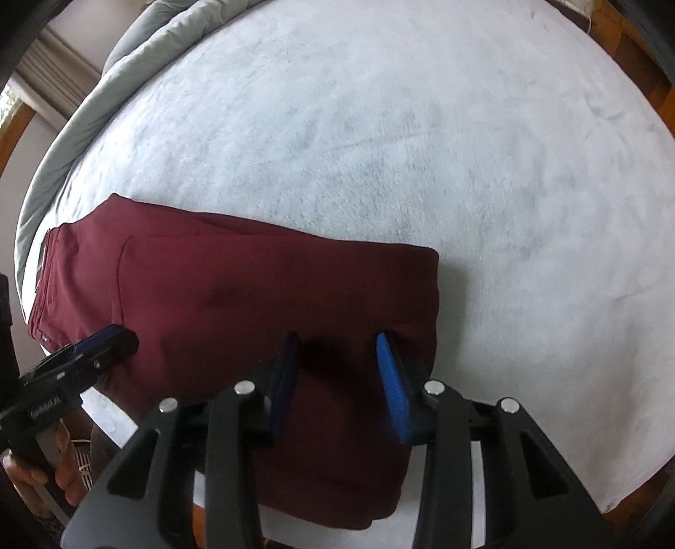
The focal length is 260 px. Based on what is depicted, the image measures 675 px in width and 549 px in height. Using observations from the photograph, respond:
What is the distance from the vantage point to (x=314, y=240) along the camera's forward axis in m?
0.151

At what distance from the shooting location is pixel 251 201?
202mm

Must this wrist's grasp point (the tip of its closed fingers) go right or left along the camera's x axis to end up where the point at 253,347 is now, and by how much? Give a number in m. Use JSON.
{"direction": "left", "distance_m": 0.052}

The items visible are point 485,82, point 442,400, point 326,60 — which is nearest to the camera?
point 442,400

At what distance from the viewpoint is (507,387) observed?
12.3 centimetres

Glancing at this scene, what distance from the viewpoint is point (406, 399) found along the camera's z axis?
78mm

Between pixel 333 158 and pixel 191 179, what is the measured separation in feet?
0.521

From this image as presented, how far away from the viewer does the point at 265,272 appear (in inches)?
6.00

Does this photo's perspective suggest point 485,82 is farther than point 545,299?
Yes

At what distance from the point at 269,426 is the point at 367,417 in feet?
0.260

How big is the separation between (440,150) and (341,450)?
217 millimetres

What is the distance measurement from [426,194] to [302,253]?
9.3 cm

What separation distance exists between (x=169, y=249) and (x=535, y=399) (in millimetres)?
285

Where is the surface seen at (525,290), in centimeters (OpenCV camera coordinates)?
(11.8, 0.9, 13.4)

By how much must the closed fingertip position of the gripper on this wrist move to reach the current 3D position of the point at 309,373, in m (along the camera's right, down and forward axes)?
(-0.017, 0.017, 0.009)

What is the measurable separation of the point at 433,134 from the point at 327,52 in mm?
230

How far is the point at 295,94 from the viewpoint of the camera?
24.0cm

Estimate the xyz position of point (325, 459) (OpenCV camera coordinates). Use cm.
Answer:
(-0.7, 10.7, 12.5)

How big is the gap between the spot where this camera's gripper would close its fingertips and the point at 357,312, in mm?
21

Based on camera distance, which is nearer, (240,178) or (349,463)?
(349,463)

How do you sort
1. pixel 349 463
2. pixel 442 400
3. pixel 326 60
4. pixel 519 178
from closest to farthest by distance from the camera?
pixel 442 400 < pixel 349 463 < pixel 519 178 < pixel 326 60

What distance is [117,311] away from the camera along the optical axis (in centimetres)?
18.7

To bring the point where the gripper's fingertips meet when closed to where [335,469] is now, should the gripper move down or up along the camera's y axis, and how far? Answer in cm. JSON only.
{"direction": "down", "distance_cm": 7.6}

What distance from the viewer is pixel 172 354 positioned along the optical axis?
0.514 feet

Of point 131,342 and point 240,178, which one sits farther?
point 240,178

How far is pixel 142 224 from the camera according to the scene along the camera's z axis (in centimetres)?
20.1

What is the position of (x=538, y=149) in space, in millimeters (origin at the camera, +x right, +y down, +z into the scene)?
(170, -109, 153)
